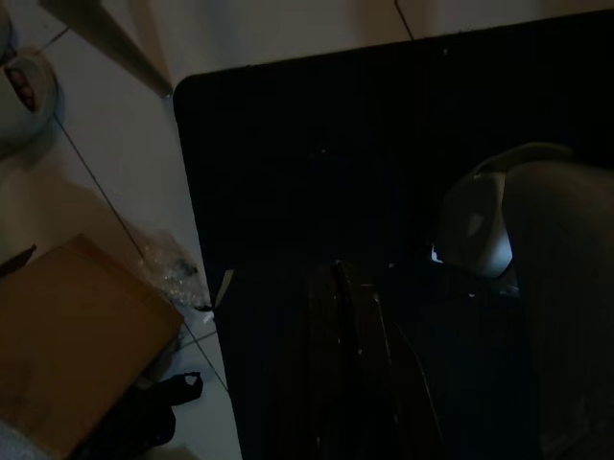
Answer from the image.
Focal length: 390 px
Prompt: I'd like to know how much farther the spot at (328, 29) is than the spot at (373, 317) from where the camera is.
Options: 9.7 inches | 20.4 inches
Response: 20.4 inches

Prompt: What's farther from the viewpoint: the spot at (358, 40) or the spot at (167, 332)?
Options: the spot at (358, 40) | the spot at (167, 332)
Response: the spot at (167, 332)

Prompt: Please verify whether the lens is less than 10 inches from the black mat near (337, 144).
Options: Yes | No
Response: No

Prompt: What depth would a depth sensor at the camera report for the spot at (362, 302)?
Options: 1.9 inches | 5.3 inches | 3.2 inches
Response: 3.2 inches

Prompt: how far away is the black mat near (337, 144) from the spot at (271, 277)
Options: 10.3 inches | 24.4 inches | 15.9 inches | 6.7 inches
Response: 10.3 inches

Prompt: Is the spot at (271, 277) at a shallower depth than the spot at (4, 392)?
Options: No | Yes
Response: No

